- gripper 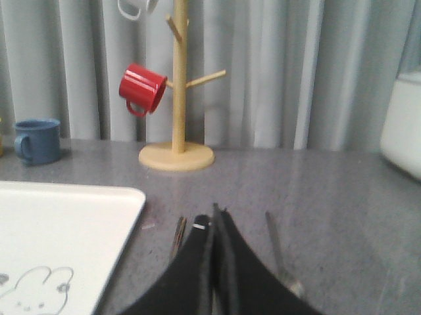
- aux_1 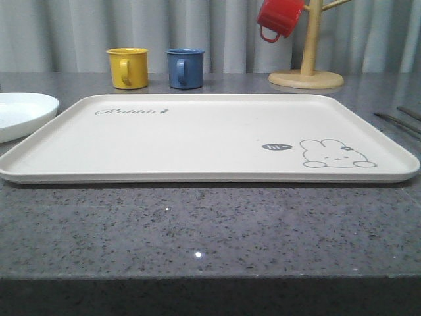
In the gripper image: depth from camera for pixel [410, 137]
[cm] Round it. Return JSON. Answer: {"answer_cm": 55}
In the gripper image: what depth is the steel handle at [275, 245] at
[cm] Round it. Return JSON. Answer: {"answer_cm": 37}
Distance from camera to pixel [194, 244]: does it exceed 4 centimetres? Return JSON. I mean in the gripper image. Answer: {"answer": true}
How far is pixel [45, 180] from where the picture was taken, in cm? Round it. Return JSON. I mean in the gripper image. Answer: {"answer_cm": 52}
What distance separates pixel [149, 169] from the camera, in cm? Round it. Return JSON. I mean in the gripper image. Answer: {"answer_cm": 58}
